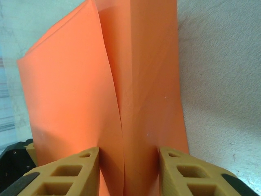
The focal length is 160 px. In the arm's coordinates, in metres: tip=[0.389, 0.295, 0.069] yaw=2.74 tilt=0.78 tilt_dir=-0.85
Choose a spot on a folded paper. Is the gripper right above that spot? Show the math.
Folded paper: pixel (82, 81)
Spot straight below the gripper: (130, 155)
Offset right in the image ~ -0.021 m
Offset up in the image ~ 0.043 m
Image right, in the arm's axes = (cos(yaw), sin(yaw)) = (cos(2.74), sin(2.74)) = (-0.920, 0.391)
Image up, in the arm's axes = (-sin(yaw), cos(yaw)) = (-0.391, -0.920)
Move = offset right * image right + offset up * image up = -0.021 * (-0.920, 0.391) + 0.043 * (-0.391, -0.920) = (0.003, -0.048) m
Goal = tip + move = (0.389, 0.295) + (0.003, -0.048) = (0.392, 0.247) m
Distance to move = sqrt(0.003**2 + (-0.048)**2) = 0.048 m
Lined up (within 0.02 m)? 0.048 >= 0.02, so no
